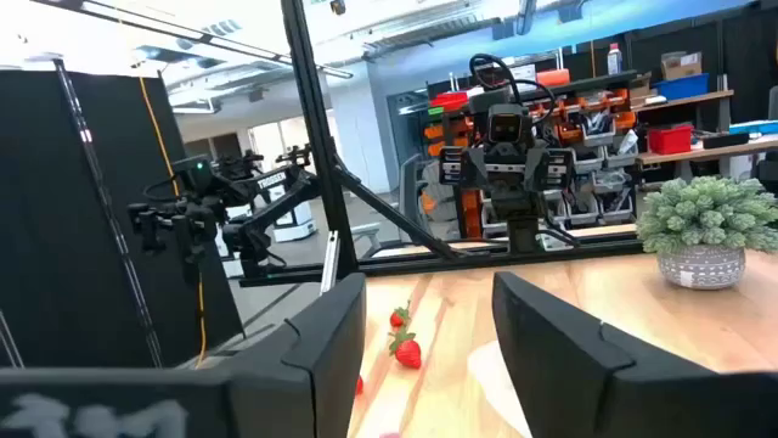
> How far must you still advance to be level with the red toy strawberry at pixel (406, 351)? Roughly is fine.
About 11 inches along the axis.
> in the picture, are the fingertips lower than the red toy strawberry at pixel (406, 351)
No.
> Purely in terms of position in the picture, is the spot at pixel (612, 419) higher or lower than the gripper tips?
The spot at pixel (612, 419) is lower in the picture.
